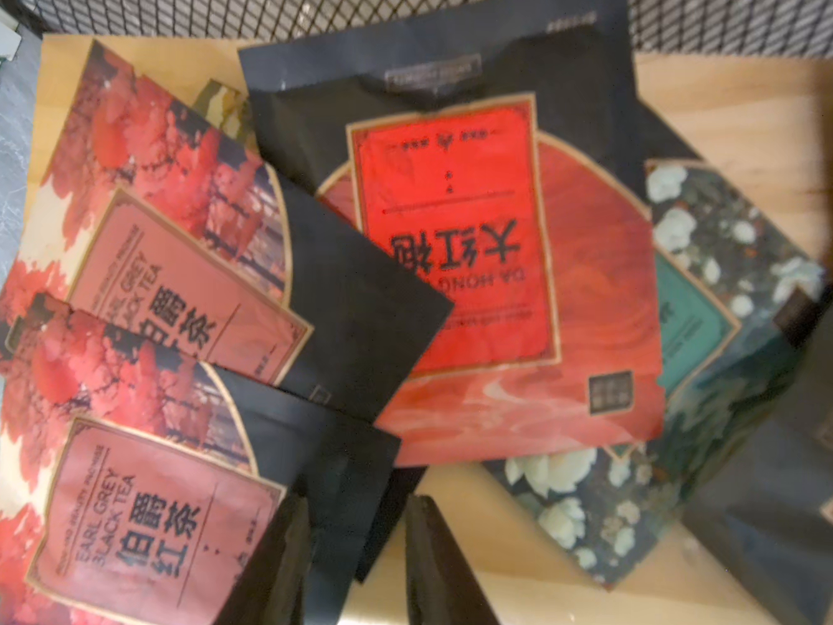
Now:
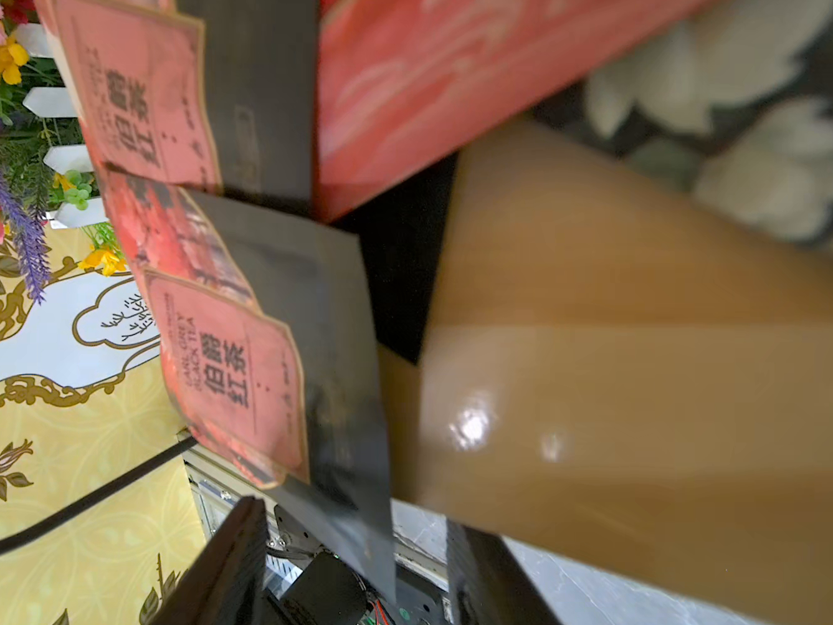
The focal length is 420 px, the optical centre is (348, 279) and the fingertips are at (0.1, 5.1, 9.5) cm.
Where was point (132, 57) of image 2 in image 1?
[210, 300]
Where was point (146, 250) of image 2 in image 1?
[94, 397]
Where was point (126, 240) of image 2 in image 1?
[60, 379]
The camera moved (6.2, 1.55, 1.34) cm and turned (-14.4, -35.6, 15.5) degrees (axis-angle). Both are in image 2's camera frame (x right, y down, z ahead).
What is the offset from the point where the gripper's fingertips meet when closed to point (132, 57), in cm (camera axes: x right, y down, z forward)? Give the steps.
Same point in image 1: (210, 300)
Lens distortion: small
Corrected for the turn = (210, 300) rotated by (14.4, 35.6, -15.5) degrees = (474, 191)
Disparity in x = 474 - 132 = 342 px
Pixels from centre = 474 - 348 = 126 px
Depth = (focal length * move right - pixels from centre * move ahead) / disparity = (420 * 6.2 - 126 * 1.34) / 342 = (2604 - 168.84) / 342 = 2435.16 / 342 = 7.1 cm
Right of the camera: about -3.7 cm
Down from the camera: about -3.5 cm
From the fingertips = (right, down, depth) - fingertips = (-3.7, -3.5, 7.1) - (0.1, 5.1, 9.5) = (-3.8, -8.6, -2.4) cm
Is that point where the fingertips would close? no
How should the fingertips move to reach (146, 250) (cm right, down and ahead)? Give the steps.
Same point in image 1: (94, 397)
Lens distortion: small
Corrected for the turn = (94, 397) rotated by (14.4, 35.6, -15.5) degrees = (403, 299)
Disparity in x = 403 - 146 = 257 px
Pixels from centre = 403 - 348 = 55 px
Depth = (focal length * move right - pixels from centre * move ahead) / disparity = (420 * 6.2 - 55 * 1.34) / 257 = (2604 - 73.7) / 257 = 2530.3 / 257 = 9.8 cm
Right of the camera = (x - centre x) * depth / focal length = (146 - 348) * 9.8 / 420 = -4.7 cm
Down from the camera = (y - centre y) * depth / focal length = (250 - 279) * 9.8 / 420 = -0.7 cm
From the fingertips = (right, down, depth) - fingertips = (-4.7, -0.7, 9.8) - (0.1, 5.1, 9.5) = (-4.8, -5.8, 0.3) cm
Is that point where the fingertips would close? no
